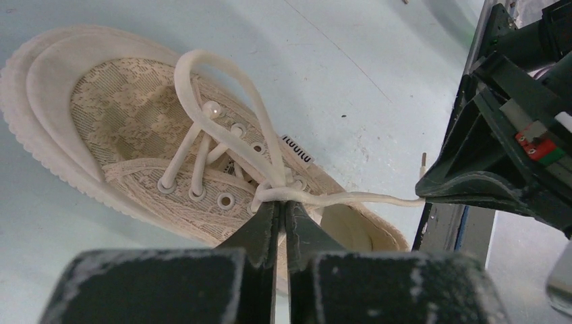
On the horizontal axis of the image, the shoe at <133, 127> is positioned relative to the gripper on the left.
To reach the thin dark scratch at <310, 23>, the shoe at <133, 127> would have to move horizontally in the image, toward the right.
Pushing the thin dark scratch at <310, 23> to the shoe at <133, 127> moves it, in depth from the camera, closer
